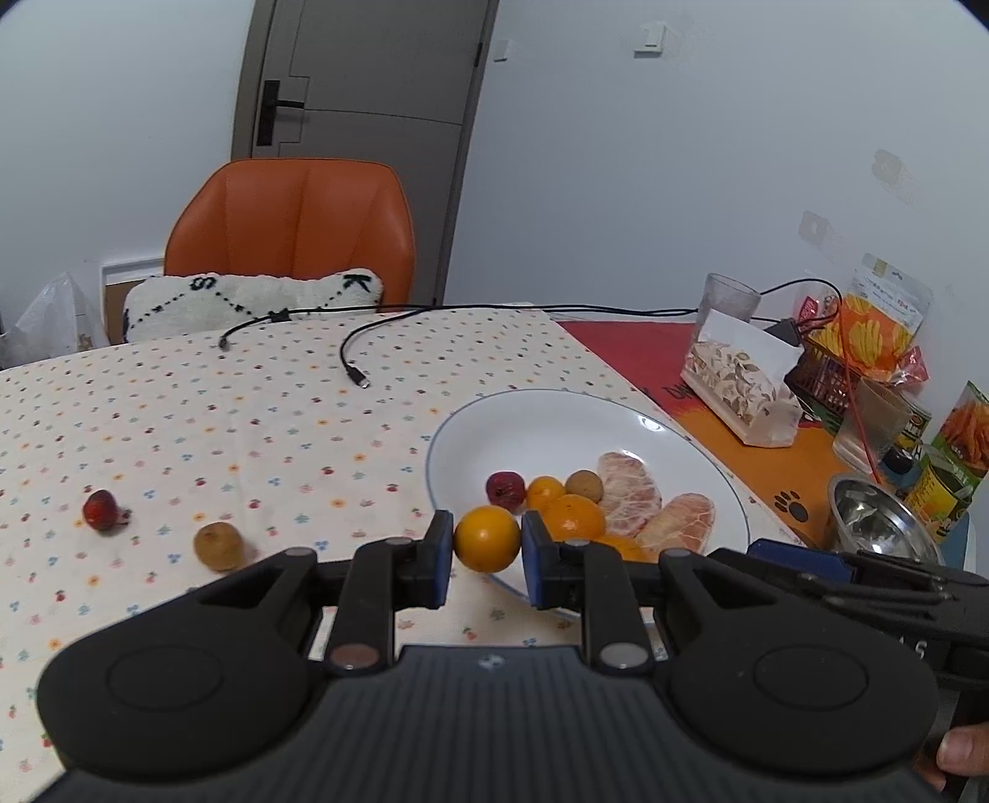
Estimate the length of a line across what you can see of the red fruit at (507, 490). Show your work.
Real size ~ 2.6 cm
Edge pixels: (486, 481), (525, 497)
Apparent size = sqrt((525 - 486)**2 + (497 - 481)**2) = 42 px
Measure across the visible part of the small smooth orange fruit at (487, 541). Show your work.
Real size ~ 2.1 cm
Edge pixels: (487, 505), (487, 572)
Apparent size = 572 - 505 = 67 px
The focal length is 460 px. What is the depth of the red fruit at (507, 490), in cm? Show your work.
Distance from the camera = focal length * real size / apparent size = 460 * 2.6 / 42 = 28.5 cm
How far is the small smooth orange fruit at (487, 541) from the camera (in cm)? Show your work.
Distance from the camera = focal length * real size / apparent size = 460 * 2.1 / 67 = 14.4 cm
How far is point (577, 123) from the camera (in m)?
1.11
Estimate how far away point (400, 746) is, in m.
0.04
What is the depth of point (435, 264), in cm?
184.7
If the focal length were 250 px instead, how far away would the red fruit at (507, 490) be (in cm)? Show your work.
Distance from the camera = focal length * real size / apparent size = 250 * 2.6 / 42 = 15.5 cm
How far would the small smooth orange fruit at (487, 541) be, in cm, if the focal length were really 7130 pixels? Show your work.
Distance from the camera = focal length * real size / apparent size = 7130 * 2.1 / 67 = 223.5 cm
